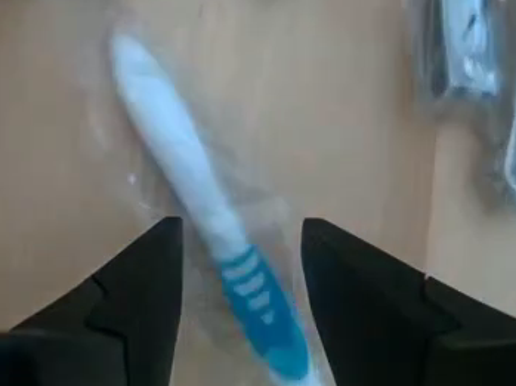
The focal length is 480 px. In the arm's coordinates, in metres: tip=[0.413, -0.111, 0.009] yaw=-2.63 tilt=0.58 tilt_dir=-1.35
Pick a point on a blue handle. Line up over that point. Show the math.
Blue handle: at (263, 309)
Spot straight below the gripper: (241, 243)
Gap right in the picture ≈ 0.004 m
Gap up in the picture ≈ -0.015 m
Picture right, in the arm's axes = (cos(yaw), sin(yaw)) = (cos(-2.63), sin(-2.63)) = (-0.872, -0.490)
Picture up, in the arm's axes = (-sin(yaw), cos(yaw)) = (0.490, -0.872)
Move = gap right × picture right + gap up × picture up = 0.004 × (-0.872, -0.490) + (-0.015) × (0.490, -0.872) = (-0.011, 0.011) m
Goal = tip + move = (0.413, -0.111) + (-0.011, 0.011) = (0.402, -0.100) m
Distance to move = √((-0.011)² + 0.011²) = 0.016 m
Lined up before moving (within 0.02 m)? 0.016 < 0.02, so yes
